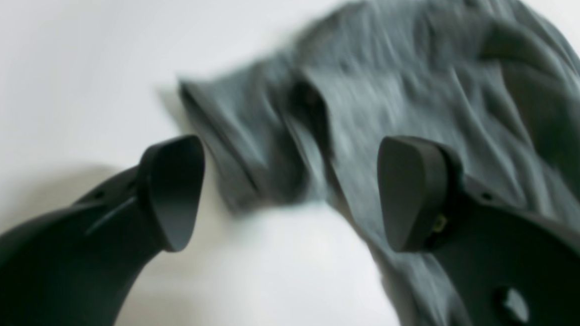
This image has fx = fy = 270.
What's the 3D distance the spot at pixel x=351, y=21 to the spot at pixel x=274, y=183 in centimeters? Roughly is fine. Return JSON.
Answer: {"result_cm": 13}
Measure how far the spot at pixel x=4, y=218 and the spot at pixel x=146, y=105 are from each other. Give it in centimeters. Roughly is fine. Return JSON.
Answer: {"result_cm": 8}
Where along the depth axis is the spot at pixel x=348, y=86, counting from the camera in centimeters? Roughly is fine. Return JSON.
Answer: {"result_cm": 17}
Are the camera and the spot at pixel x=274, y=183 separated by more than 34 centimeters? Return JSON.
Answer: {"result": false}
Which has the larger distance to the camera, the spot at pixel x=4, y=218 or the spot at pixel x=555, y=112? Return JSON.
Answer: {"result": "spot at pixel x=555, y=112"}
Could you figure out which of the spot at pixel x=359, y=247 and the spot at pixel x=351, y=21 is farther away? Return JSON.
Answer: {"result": "spot at pixel x=351, y=21"}
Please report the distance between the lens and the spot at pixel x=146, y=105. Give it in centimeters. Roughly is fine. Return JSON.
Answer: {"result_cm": 16}
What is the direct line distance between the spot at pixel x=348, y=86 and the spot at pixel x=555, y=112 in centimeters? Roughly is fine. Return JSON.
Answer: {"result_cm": 16}
